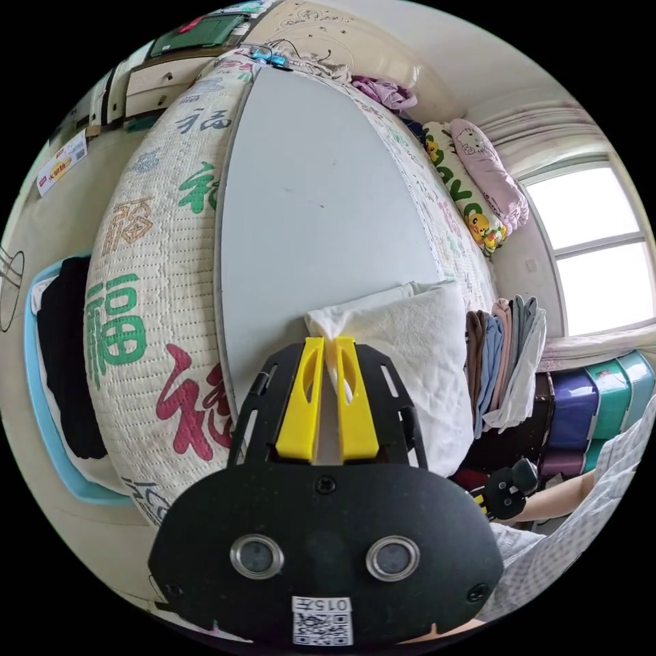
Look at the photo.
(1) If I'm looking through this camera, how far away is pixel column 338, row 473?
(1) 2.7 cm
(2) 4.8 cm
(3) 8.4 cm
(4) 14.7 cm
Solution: 2
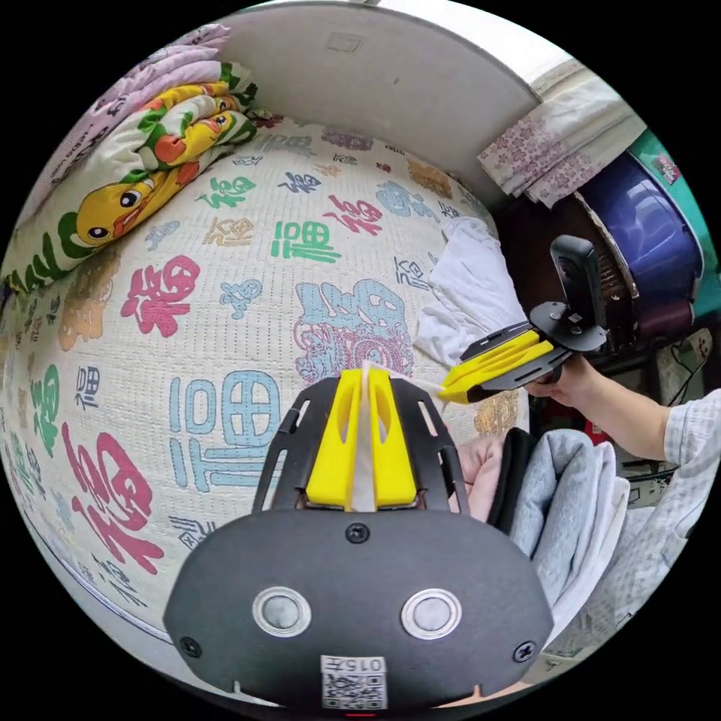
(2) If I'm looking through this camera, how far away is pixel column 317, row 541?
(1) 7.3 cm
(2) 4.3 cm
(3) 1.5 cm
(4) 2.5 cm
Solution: 2
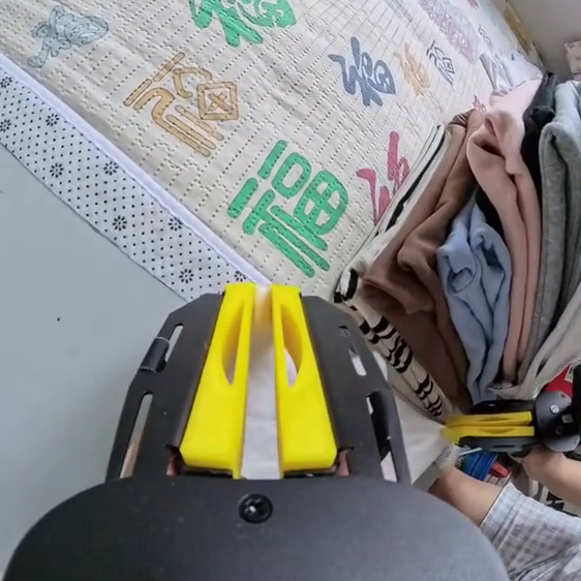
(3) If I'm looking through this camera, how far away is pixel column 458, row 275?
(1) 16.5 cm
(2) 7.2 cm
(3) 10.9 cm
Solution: 1
